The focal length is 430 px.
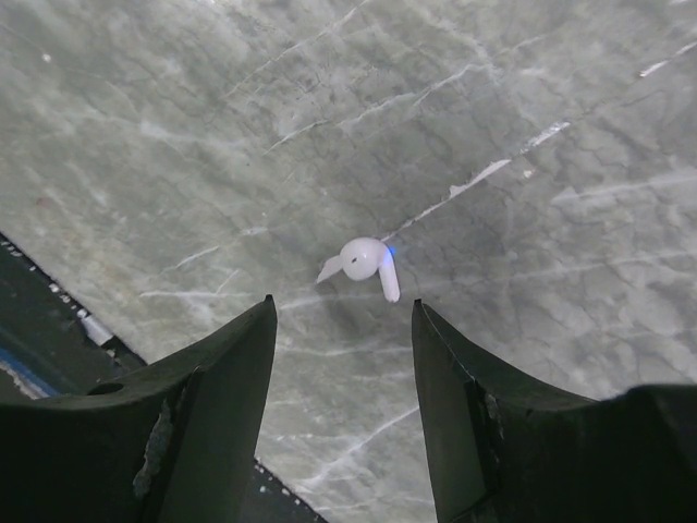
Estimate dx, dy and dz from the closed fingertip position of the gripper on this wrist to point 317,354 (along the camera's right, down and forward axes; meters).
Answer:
(-0.013, 0.025, 0.047)

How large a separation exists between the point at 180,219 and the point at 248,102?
0.057 m

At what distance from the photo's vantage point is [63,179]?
171 millimetres

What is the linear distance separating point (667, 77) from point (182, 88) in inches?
6.15

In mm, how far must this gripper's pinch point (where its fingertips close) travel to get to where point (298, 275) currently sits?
36

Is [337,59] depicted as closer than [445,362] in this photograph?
No

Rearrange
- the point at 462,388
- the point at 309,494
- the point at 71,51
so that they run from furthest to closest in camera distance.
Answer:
the point at 309,494 → the point at 71,51 → the point at 462,388

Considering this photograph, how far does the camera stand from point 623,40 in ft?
0.411

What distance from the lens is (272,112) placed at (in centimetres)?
14.8

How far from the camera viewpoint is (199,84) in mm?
147

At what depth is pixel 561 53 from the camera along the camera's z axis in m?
0.129

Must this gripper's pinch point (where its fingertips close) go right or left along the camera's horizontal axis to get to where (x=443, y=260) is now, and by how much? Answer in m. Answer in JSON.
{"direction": "right", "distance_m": 0.039}

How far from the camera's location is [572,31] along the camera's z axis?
12.6 centimetres

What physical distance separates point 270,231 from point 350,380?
0.266ft

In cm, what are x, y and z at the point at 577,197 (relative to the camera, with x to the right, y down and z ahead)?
(7.7, -2.1, 14.8)

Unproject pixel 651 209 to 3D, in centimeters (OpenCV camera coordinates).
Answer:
(10.2, -1.7, 14.7)

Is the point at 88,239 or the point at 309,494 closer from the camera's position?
the point at 88,239

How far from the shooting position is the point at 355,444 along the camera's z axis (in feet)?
0.725

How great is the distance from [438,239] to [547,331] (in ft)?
0.202

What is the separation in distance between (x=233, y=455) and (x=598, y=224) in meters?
0.139

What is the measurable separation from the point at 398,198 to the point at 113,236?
0.121m

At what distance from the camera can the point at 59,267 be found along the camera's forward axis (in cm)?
19.2

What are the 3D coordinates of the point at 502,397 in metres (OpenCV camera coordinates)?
(0.023, 0.022, 0.068)

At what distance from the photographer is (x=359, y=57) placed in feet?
0.448

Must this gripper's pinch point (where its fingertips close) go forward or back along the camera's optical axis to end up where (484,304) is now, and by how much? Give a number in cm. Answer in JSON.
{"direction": "forward", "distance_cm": 2.4}

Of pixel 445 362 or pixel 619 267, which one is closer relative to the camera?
pixel 445 362

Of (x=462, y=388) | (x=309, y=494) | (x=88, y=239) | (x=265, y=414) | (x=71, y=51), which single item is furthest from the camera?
(x=309, y=494)
